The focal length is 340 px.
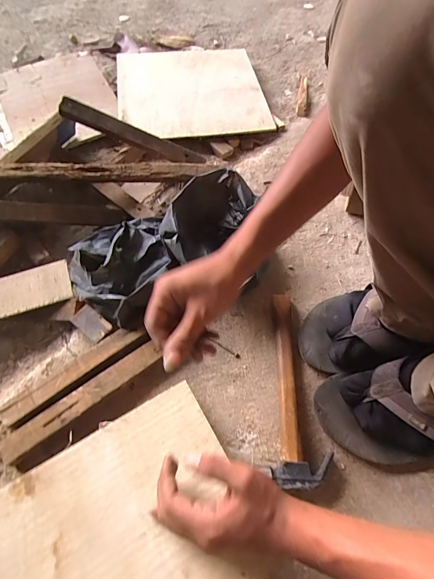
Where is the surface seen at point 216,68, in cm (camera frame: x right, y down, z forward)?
(-0.1, -54.8, 79.9)

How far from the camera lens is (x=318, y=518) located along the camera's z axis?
303mm

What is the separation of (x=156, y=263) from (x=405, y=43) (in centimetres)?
42.4

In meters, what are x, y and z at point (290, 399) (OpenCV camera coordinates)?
(0.095, 0.140, 0.439)

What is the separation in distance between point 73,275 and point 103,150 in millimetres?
336

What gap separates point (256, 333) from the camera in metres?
0.50

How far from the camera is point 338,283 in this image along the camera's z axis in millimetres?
544

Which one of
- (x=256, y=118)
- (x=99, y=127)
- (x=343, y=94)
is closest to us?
(x=343, y=94)

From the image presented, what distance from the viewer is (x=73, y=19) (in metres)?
0.96

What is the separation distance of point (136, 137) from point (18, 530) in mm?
584

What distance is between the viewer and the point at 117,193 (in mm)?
601

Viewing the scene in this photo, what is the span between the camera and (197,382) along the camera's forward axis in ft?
1.53

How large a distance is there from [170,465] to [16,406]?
0.715ft

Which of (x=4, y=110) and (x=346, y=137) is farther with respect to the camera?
(x=4, y=110)

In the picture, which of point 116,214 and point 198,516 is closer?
point 198,516

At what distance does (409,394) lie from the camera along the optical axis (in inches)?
15.82

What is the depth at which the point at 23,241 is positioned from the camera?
0.55 m

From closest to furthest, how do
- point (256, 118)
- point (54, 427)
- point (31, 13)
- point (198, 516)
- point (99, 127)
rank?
point (198, 516) < point (54, 427) < point (99, 127) < point (256, 118) < point (31, 13)

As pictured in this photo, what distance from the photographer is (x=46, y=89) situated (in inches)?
29.58

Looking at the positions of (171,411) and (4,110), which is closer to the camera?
(171,411)

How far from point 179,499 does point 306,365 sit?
0.24m

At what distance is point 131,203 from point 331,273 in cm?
37.6

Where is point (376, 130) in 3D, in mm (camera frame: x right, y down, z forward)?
(96, -96, 193)
